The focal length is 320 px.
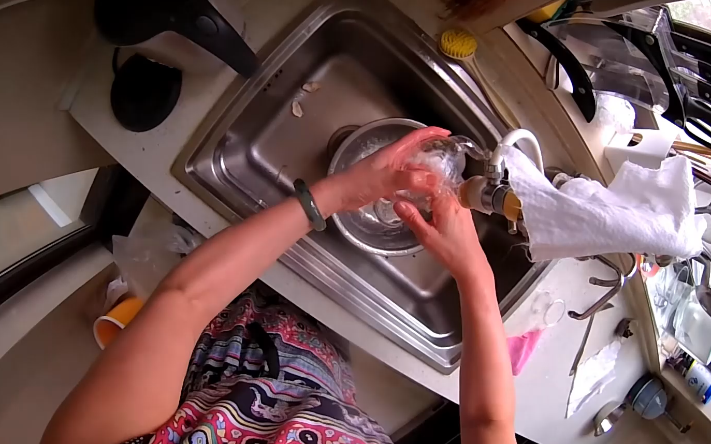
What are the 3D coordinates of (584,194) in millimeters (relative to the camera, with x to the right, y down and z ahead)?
(183, -24, 207)

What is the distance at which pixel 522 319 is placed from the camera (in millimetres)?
612

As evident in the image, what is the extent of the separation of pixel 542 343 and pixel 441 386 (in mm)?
282

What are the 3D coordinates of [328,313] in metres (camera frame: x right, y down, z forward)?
(-0.047, 0.161, 0.547)

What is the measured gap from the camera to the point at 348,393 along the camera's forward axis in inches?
23.58

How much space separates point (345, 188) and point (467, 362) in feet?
0.863

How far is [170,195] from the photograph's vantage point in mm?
467

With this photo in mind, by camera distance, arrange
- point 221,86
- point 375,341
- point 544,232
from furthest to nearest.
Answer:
point 375,341
point 221,86
point 544,232

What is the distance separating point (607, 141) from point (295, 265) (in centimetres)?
61.0

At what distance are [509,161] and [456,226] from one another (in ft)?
0.508

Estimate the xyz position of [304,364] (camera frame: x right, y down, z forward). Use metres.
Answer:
(-0.087, 0.244, 0.503)

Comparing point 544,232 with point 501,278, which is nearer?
point 544,232

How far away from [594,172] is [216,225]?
26.84 inches

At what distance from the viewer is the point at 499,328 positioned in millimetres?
345

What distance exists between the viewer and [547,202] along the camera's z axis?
0.180 metres

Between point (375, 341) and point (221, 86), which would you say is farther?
point (375, 341)

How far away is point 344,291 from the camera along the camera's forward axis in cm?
53.9

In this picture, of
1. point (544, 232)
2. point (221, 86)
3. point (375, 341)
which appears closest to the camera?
point (544, 232)

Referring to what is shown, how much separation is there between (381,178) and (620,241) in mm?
246

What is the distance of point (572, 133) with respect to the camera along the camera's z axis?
0.451 metres

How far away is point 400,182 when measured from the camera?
0.339 meters

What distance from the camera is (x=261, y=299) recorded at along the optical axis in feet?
2.257

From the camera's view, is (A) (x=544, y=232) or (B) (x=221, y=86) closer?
(A) (x=544, y=232)
